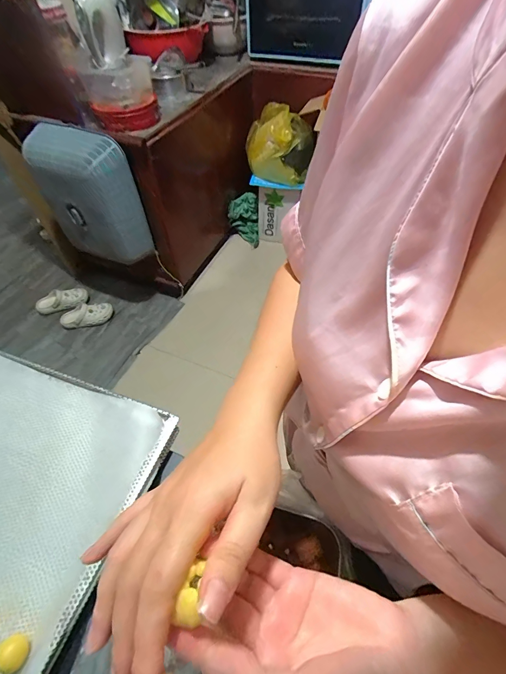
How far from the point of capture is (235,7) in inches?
58.38

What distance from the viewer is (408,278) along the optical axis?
0.590 feet

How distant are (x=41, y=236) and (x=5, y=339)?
0.96 meters

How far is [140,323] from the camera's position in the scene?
67.64 inches

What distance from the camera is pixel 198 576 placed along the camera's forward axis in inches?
6.93

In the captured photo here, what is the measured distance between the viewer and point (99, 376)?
4.943 feet

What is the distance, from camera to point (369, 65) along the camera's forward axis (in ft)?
0.60

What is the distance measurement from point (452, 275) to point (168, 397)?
5.187 ft

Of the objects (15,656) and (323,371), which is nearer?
(323,371)

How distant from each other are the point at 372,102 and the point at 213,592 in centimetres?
26.3

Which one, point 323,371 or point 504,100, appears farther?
point 323,371

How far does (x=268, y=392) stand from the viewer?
0.860ft

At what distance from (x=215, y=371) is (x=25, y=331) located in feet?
3.13

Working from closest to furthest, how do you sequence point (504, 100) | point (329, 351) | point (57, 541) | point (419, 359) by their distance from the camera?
point (504, 100) < point (419, 359) < point (329, 351) < point (57, 541)

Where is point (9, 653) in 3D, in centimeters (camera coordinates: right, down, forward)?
(-23.9, 31.1, 32.9)

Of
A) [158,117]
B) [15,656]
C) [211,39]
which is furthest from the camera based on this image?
[211,39]

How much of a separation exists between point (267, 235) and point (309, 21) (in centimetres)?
93.1

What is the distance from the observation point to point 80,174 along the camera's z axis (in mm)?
1195

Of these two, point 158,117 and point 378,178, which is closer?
point 378,178

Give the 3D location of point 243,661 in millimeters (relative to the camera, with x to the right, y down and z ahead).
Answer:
(-4, 149, 154)

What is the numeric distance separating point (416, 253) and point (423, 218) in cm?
1.8

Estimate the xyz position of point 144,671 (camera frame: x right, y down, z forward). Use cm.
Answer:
(-4.9, 15.0, 15.0)

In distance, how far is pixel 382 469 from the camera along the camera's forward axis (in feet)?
0.66
